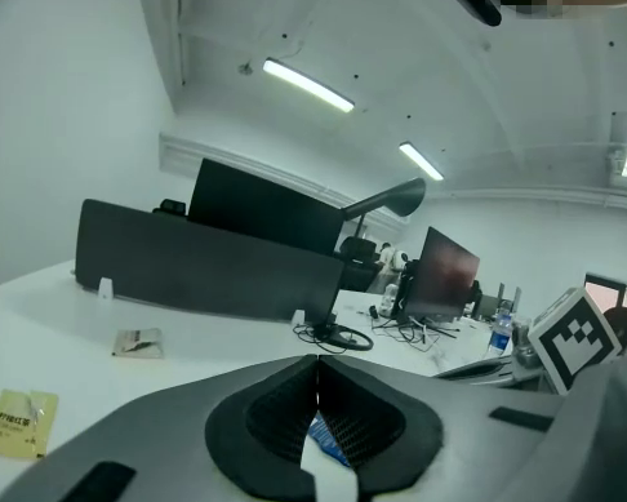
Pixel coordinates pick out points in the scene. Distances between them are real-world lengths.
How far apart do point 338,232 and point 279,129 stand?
3158 millimetres

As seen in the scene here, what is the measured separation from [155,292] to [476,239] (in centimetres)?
442.1

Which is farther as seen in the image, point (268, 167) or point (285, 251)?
point (268, 167)

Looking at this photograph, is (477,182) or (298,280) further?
(477,182)

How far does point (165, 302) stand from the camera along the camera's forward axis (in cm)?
45.2

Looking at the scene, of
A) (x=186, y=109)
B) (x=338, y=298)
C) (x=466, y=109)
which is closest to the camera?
(x=338, y=298)

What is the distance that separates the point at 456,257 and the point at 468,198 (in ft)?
12.322

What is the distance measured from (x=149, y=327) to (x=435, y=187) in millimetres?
5012

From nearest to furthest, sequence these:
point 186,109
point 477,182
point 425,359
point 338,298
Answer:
point 425,359
point 338,298
point 186,109
point 477,182

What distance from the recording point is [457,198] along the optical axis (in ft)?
11.489

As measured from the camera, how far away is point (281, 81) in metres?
2.471

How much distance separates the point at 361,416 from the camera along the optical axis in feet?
0.214

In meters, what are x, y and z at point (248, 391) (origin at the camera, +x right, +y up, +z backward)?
(-0.026, -0.055, -0.064)

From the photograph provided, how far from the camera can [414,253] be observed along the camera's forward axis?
4.093 metres

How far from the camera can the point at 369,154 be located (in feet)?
12.694

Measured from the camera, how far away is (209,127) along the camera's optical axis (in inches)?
106.08

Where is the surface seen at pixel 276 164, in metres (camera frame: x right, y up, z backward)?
(-0.638, 1.505, -3.205)

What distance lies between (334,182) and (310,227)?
10.371ft

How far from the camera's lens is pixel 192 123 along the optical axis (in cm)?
257.7

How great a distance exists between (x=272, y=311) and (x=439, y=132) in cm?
377.7

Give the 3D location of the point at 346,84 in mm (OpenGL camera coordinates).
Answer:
(468, 2438, -2336)

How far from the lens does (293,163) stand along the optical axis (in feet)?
10.870
